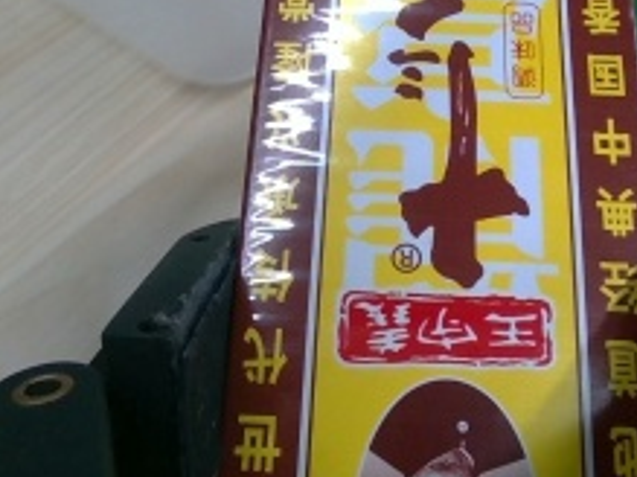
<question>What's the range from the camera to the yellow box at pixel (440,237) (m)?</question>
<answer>I'd estimate 0.078m.</answer>
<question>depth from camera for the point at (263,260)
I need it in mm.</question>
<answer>The depth is 80mm.</answer>
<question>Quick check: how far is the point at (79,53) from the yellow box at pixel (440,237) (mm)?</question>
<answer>Around 170mm.</answer>
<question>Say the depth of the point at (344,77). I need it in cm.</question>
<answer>8.5cm or so.</answer>
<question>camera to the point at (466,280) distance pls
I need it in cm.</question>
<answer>It's 7.6cm away.</answer>
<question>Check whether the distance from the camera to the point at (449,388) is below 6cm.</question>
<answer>No.</answer>
